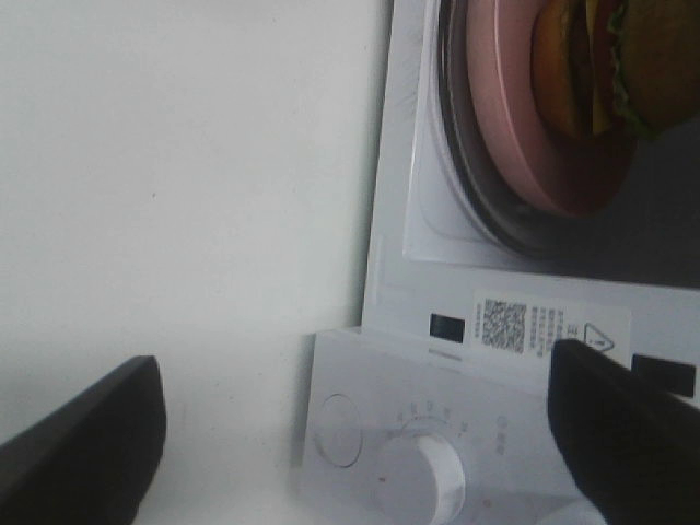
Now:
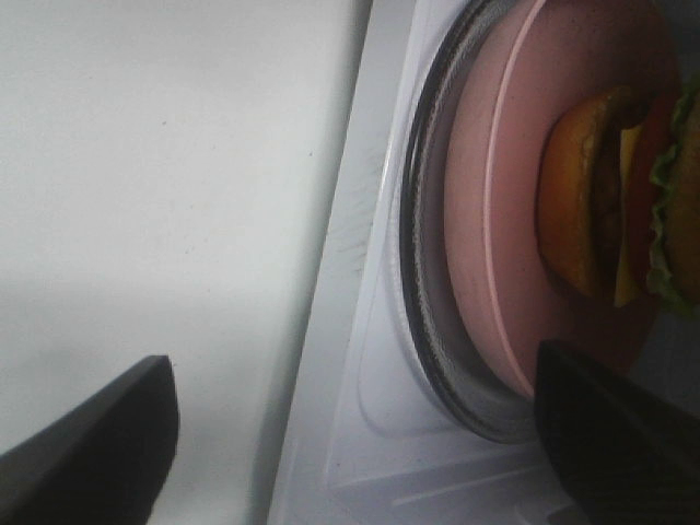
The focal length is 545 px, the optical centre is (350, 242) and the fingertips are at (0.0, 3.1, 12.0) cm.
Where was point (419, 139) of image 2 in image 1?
[446, 15]
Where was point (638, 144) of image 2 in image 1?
[598, 8]
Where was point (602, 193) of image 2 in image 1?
[576, 52]
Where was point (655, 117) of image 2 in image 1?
out of view
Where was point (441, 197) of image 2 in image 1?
[465, 54]
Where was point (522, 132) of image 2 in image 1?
[517, 15]
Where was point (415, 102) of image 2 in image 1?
out of view
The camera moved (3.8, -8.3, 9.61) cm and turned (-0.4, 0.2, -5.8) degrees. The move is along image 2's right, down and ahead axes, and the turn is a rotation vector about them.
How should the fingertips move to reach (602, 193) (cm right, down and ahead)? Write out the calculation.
In image 1: (576, 52)
Lens distortion: small
With the camera's turn undone = (576, 52) rotated by (0.4, -0.2, 5.8) degrees = (593, 72)
Parallax in y = 72 − 193 = -121 px
Pixels from centre = 72 − 242 = -170 px
Depth = (focal length × move down − pixels from centre × move ahead) ÷ parallax = (545 × (-8.3) − (-170) × 9.61) ÷ (-121) = (-4523.5 − (-1633.7)) ÷ (-121) = -2889.8 ÷ (-121) = 23.9 cm
Right of the camera ≈ 10.9 cm
Down from the camera ≈ -2.1 cm
From the fingertips = (right, down, depth) − fingertips = (10.9, -2.1, 23.9) − (0.0, 3.1, 12.0) = (10.9, -5.2, 11.9) cm
Between the fingers? no
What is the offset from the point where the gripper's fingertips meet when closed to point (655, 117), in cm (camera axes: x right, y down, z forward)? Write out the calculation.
In image 1: out of view, so can't triangulate
Estimated depth ≈ 23.2 cm
Right of the camera ≈ 12.8 cm
Down from the camera ≈ -5.2 cm
From the fingertips = (right, down, depth) − fingertips = (12.8, -5.2, 23.2) − (0.0, 3.1, 12.0) = (12.8, -8.3, 11.2) cm
Between the fingers? no
